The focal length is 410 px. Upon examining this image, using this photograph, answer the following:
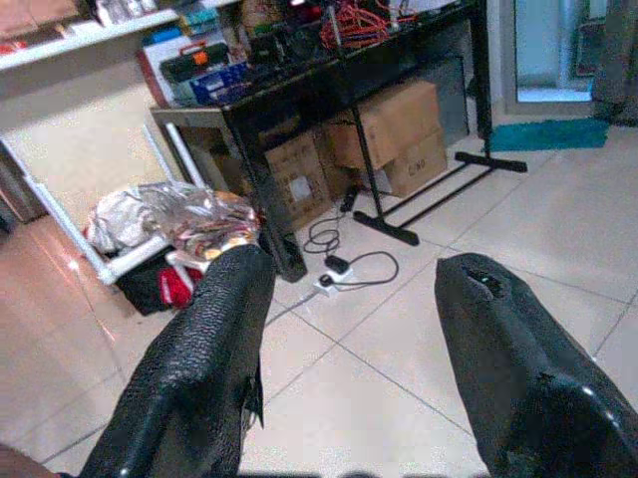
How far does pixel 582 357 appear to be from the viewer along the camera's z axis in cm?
6.4

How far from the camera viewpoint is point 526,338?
2.54 inches

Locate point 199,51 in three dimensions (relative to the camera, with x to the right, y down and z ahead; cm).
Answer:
(-47.0, -71.7, 153.5)

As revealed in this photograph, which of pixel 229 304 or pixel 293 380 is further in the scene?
pixel 293 380

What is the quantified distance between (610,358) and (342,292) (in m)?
0.77

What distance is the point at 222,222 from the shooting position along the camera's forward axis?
131.8 centimetres

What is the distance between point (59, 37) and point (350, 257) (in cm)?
133.3

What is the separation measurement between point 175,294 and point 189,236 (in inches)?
12.58

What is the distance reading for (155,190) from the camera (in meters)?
1.44

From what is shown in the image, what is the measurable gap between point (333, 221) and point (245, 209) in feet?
1.73

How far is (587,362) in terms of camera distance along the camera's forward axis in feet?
0.21

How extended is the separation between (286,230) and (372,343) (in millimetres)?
503

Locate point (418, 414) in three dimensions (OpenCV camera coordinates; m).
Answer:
(0.229, 0.425, 0.985)

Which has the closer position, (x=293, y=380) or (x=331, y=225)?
(x=293, y=380)

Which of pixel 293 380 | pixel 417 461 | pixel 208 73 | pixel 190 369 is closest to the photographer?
pixel 190 369

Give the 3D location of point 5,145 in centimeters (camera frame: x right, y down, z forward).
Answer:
(-117.9, -34.9, 149.5)

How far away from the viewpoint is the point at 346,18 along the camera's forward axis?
1314mm

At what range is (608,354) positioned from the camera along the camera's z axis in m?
0.97

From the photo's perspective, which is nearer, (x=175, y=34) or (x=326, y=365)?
(x=326, y=365)

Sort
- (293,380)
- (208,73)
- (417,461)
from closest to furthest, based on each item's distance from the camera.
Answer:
(417,461) → (293,380) → (208,73)

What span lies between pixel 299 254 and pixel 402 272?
0.38 meters

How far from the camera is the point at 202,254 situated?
1.32 meters

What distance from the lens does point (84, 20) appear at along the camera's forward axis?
1522mm
